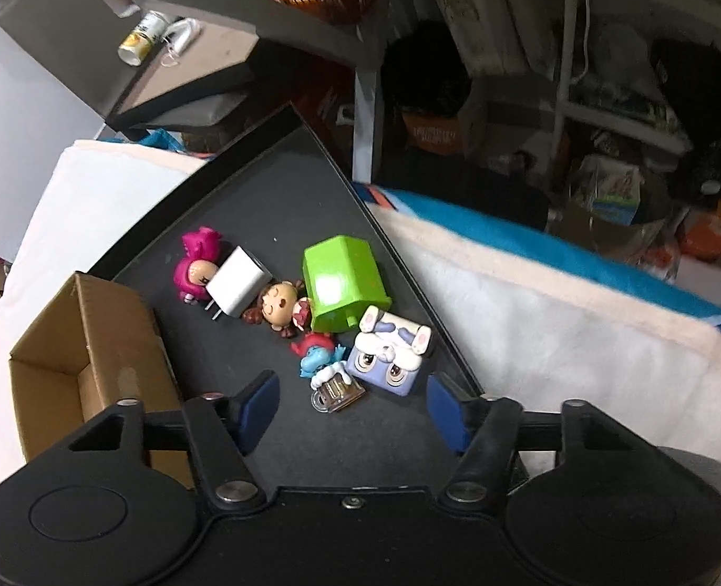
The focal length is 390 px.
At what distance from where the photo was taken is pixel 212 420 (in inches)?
3.18

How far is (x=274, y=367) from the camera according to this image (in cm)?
28.8

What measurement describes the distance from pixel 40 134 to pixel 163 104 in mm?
1205

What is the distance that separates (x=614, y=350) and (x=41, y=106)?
71.17 inches

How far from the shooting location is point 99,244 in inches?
16.48

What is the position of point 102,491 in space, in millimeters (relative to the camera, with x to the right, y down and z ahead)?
(-43, 33, 49)

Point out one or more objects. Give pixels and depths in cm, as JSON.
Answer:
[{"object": "white charger plug", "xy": [239, 286], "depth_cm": 29.3}, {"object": "small mug charm", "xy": [336, 392], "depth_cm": 25.4}, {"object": "lilac rabbit cube", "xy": [388, 358], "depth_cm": 22.6}, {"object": "green block", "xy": [341, 282], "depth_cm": 23.9}]

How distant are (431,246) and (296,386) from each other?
0.139 m

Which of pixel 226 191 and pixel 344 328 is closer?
pixel 344 328

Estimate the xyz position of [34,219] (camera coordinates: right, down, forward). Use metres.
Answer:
(-0.611, -0.135, 0.537)

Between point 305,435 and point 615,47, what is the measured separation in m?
0.611

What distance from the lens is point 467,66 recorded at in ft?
1.612

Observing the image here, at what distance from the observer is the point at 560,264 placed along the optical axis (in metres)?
0.240

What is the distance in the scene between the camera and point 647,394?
189mm

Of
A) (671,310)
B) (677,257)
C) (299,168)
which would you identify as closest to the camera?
(671,310)

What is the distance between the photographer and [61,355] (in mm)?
313

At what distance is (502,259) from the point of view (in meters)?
0.250

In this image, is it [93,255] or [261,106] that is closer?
[93,255]
